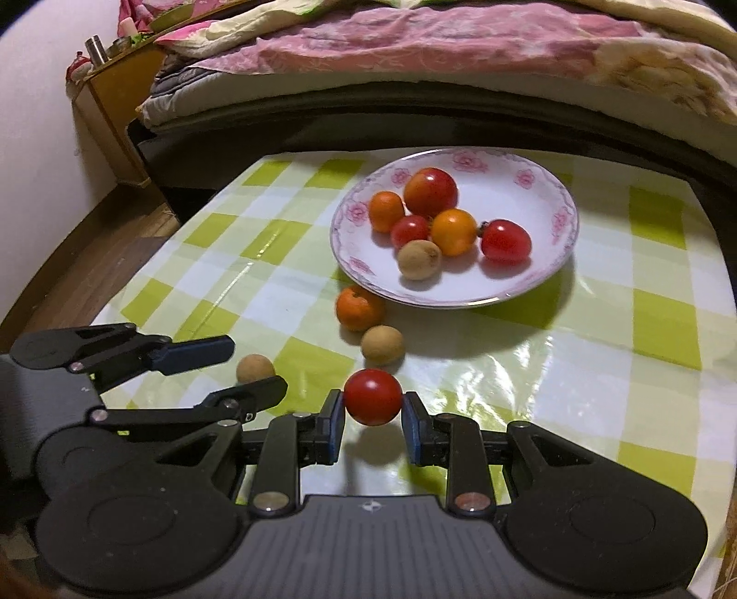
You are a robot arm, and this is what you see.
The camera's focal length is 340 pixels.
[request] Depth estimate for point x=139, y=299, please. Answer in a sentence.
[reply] Its depth is about 315 millimetres.
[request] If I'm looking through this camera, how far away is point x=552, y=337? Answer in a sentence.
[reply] I'd say 189 millimetres.
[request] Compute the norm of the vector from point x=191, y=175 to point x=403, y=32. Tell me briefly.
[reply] 596 millimetres or so.
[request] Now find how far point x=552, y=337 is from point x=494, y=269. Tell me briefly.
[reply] About 62 millimetres, straight-line.
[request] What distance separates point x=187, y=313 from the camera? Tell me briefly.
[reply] Looks like 283 millimetres.
